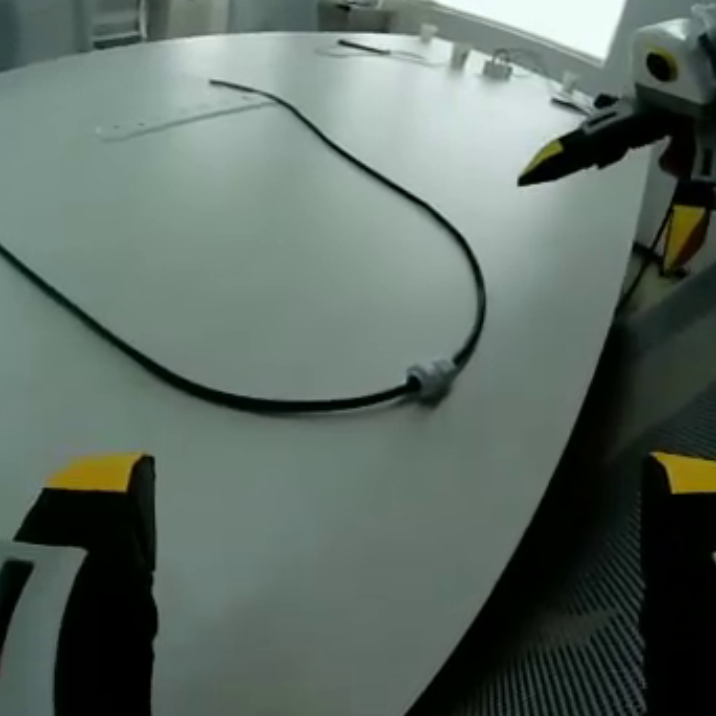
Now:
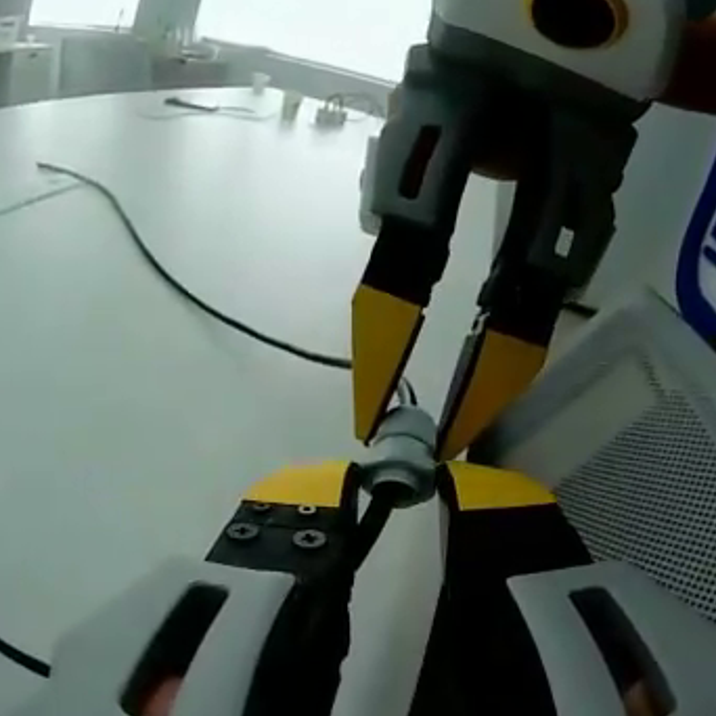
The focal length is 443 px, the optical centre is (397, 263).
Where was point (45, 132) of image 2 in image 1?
[223, 59]
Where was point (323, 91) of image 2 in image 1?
[489, 45]
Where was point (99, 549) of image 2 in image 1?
[284, 366]
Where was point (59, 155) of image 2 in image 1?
[242, 78]
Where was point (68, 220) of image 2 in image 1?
[262, 128]
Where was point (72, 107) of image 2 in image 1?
[246, 41]
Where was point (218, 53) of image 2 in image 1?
[383, 2]
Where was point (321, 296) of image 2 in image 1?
[490, 212]
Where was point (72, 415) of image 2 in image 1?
[272, 267]
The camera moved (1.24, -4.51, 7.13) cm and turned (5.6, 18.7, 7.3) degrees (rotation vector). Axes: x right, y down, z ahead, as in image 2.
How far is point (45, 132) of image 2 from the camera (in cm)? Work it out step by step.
Same point in image 1: (223, 59)
Lens distortion: too large to triangulate
Estimated depth ≈ 65.1 cm
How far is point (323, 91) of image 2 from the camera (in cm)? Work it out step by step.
Same point in image 1: (489, 45)
Lens distortion: too large to triangulate
Estimated depth ≈ 249.7 cm
